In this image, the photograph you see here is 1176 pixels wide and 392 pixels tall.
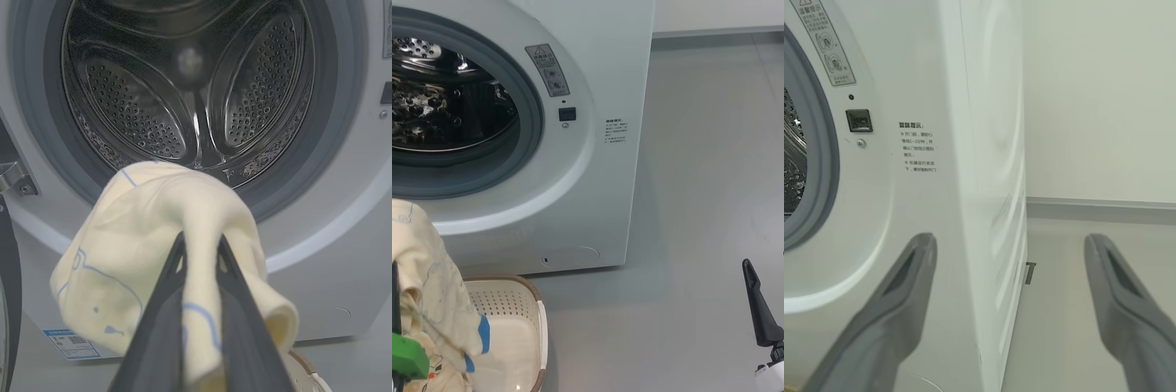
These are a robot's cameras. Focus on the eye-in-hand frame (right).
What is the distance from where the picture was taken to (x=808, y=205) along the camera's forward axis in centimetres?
40.0

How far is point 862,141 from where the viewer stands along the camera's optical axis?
0.356 meters

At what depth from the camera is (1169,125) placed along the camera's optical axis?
35.19 inches

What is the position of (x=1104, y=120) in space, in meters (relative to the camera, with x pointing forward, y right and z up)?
(0.923, 0.293, 0.180)

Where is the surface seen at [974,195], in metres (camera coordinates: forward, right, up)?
(0.388, -0.008, 0.000)

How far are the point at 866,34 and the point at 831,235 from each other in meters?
0.214

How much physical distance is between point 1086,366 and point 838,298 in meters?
0.429

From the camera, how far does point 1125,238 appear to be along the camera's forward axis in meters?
0.982

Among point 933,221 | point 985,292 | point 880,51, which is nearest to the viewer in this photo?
point 880,51

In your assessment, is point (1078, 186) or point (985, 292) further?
point (1078, 186)

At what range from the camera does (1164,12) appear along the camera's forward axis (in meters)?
0.813

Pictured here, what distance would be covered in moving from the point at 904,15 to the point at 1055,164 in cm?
74.2

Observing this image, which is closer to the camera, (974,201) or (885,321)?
(885,321)

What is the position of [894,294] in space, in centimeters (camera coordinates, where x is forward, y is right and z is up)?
(8.6, -2.0, -2.3)

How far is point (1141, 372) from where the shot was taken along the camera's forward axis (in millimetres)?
72

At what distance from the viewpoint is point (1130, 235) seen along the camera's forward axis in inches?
39.42

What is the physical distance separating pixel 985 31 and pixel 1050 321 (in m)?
0.538

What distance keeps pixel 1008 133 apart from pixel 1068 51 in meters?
0.403

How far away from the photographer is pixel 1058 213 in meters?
1.141

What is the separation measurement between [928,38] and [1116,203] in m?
0.818

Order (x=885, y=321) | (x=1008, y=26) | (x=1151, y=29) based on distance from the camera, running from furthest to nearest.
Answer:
(x=1151, y=29) > (x=1008, y=26) > (x=885, y=321)

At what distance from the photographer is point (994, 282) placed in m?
0.502

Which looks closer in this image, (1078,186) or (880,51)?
(880,51)
